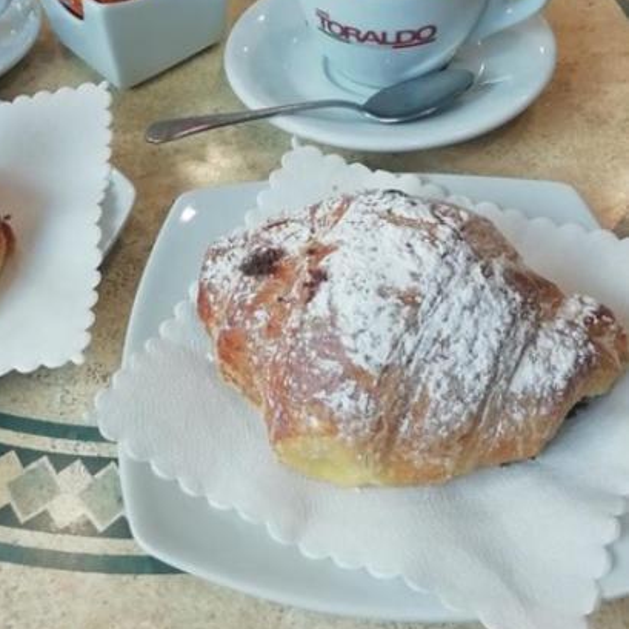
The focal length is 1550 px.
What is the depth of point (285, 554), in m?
0.52
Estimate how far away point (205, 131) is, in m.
0.70
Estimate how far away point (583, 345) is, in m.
0.52
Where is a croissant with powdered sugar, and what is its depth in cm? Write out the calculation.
Location: (399, 339)
Edge pixels: (199, 302), (614, 379)
Apparent span = √((614 − 199)² + (379 − 302)²) = 422 px
Physical span ≈ 14.4 cm
Depth = focal length × physical span / apparent span = 1550 × 14.4 / 422 = 52.9 cm
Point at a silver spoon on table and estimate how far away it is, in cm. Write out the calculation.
Location: (374, 108)
Edge pixels: (146, 133), (472, 83)
Apparent span = √((472 − 146)² + (133 − 83)²) = 330 px
Physical span ≈ 14.4 cm
Depth = focal length × physical span / apparent span = 1550 × 14.4 / 330 = 67.6 cm
